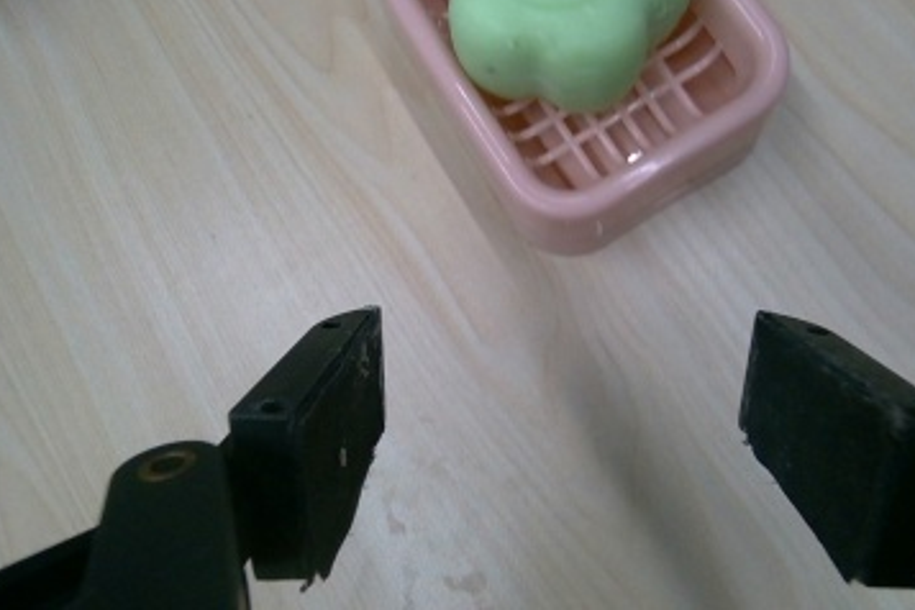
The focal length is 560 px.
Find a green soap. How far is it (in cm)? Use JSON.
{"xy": [552, 47], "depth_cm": 13.4}
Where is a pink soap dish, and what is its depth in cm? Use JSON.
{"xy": [583, 170], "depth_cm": 16.3}
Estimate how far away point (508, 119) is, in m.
0.16
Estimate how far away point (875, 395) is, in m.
0.07
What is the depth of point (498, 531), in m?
0.16
